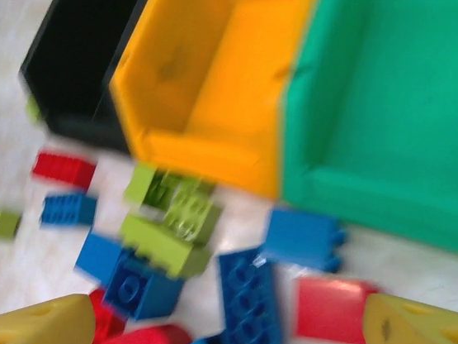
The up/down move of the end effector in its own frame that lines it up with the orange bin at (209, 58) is 5.1cm up.
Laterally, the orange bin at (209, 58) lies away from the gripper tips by 1.5cm to the left.
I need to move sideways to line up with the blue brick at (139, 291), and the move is 5.8cm to the left.
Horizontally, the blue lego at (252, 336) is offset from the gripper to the right.
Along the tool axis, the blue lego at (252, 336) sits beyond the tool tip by 6.6cm.
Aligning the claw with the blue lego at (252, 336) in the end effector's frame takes 1.5cm to the right and 9.1cm down.
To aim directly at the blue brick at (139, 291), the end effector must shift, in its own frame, down.
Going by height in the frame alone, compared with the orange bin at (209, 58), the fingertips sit lower.
